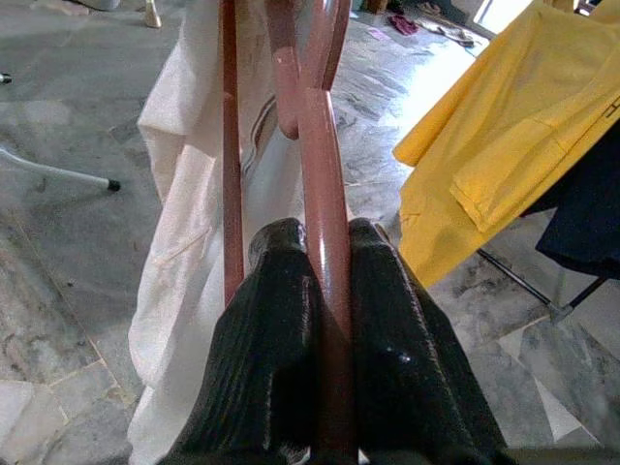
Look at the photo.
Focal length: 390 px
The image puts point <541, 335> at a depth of forty-two inches.
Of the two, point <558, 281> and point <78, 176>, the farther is point <558, 281>.
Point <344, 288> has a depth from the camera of three inches.
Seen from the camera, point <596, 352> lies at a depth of forty-three inches.
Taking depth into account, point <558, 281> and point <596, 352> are nine inches apart.
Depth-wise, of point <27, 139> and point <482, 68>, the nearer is point <482, 68>.
